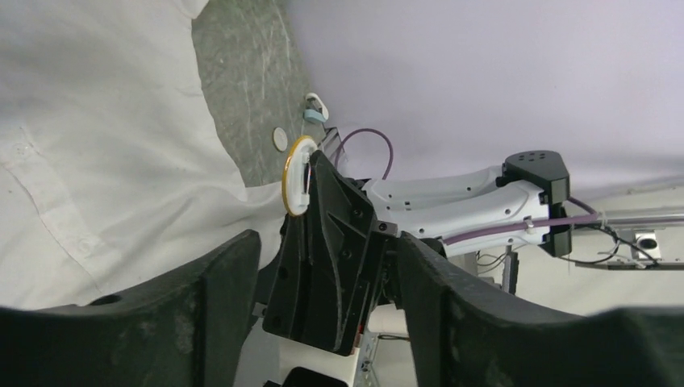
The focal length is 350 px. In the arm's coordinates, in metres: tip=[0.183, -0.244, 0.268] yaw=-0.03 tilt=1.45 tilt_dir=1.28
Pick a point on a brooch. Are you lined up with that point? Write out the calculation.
Brooch: at (297, 175)
Spot straight below the gripper: (9, 272)
Offset right in the image ≈ 0.011 m
Offset up in the image ≈ 0.038 m
Image right, in the arm's axes = (cos(yaw), sin(yaw)) = (cos(-0.03), sin(-0.03)) = (1.000, -0.030)
Image up, in the arm's axes = (-sin(yaw), cos(yaw)) = (0.030, 1.000)
Move = offset right × image right + offset up × image up = 0.011 × (1.000, -0.030) + 0.038 × (0.030, 1.000) = (0.012, 0.038) m
Goal = tip + move = (0.183, -0.244) + (0.012, 0.038) = (0.195, -0.206) m
Length of the move = √(0.012² + 0.038²) = 0.040 m
Lined up (within 0.02 m)? 0.040 ≥ 0.02, so no
